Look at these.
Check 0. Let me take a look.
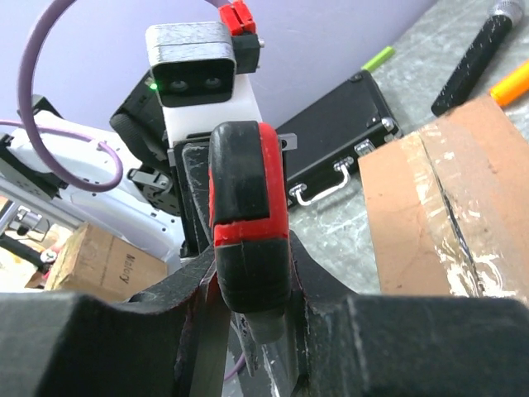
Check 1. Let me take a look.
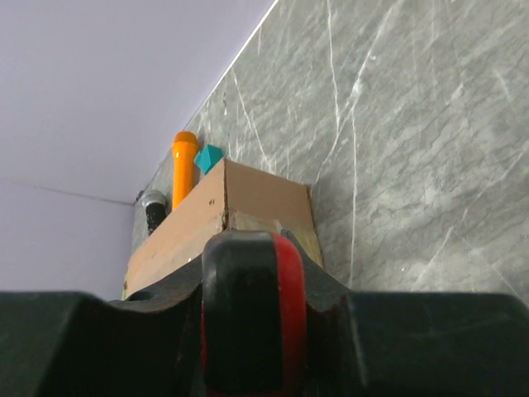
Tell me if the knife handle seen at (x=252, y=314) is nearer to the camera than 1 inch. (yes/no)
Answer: no
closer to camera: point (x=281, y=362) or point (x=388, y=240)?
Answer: point (x=281, y=362)
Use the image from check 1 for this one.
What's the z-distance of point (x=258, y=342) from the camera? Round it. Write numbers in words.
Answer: three inches
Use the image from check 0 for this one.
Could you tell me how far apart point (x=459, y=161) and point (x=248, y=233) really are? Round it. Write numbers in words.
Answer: thirteen inches
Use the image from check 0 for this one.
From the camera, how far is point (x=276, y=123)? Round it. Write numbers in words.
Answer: thirty-one inches
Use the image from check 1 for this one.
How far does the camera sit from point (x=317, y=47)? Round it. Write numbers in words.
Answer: fifteen inches
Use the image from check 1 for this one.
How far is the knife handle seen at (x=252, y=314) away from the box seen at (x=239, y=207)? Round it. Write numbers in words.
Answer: eight inches
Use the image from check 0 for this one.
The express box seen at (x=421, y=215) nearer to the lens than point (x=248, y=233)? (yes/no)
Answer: no
